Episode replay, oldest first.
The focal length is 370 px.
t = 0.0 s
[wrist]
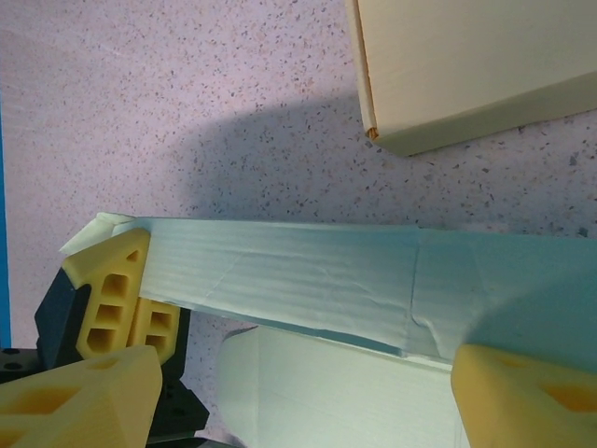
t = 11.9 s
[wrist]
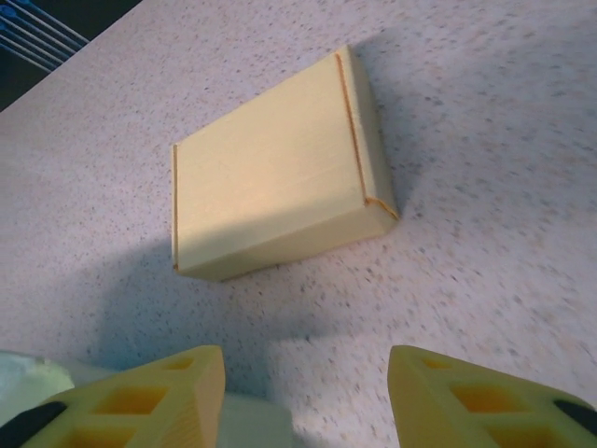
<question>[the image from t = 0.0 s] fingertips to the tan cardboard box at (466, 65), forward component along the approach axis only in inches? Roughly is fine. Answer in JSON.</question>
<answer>{"value_in": 3}</answer>
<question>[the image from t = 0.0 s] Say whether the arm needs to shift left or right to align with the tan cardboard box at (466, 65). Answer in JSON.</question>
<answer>{"value": "right"}</answer>
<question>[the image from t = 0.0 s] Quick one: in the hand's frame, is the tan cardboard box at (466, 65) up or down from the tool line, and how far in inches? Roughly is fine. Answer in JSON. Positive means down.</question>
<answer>{"down_in": -3}</answer>
